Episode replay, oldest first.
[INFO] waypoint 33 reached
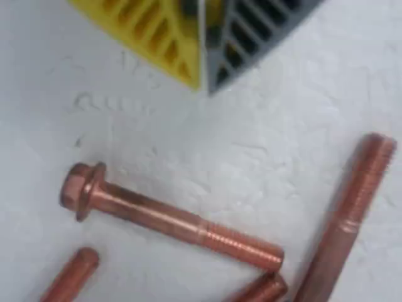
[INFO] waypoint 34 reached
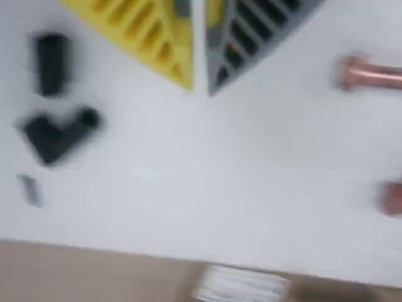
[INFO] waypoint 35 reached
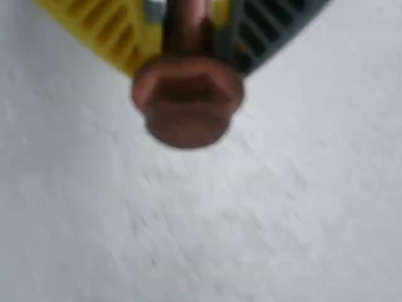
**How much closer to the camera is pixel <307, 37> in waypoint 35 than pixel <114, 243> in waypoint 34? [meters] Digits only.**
0.049

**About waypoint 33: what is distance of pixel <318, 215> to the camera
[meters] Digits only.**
0.154

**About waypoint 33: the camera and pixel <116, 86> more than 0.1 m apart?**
Yes

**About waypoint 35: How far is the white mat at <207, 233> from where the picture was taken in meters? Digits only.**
0.272

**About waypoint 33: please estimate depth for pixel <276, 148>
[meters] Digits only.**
0.151

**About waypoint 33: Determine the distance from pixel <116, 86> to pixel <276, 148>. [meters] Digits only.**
0.090

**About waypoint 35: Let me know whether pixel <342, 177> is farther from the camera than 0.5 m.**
No

